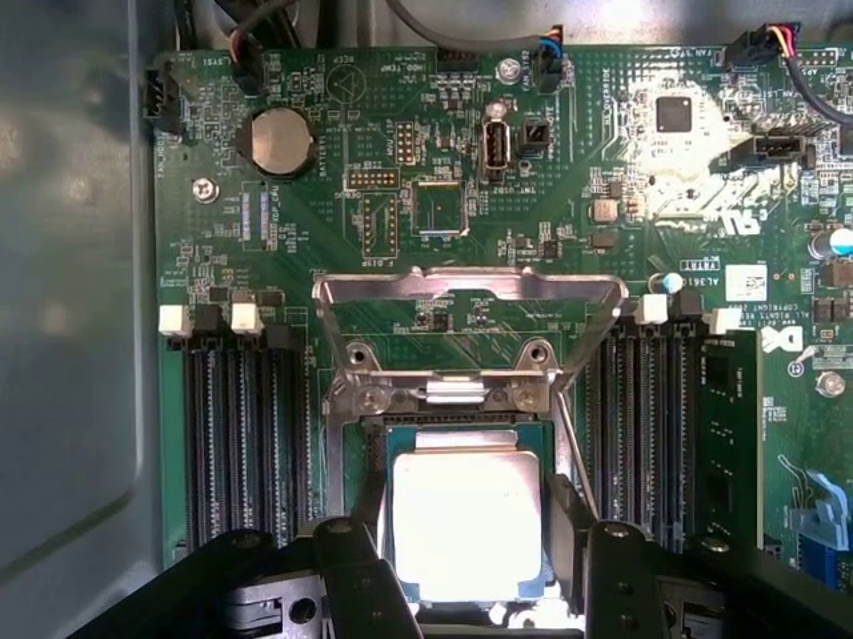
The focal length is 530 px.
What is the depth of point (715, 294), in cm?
16.5
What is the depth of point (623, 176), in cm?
16.4
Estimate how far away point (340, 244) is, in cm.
16.4
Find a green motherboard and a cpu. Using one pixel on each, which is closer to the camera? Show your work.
Green motherboard: pixel (600, 161), depth ≈ 16.4 cm
Cpu: pixel (465, 523), depth ≈ 13.3 cm
Compare the depths: 13.3 < 16.4
Closer to the camera: cpu
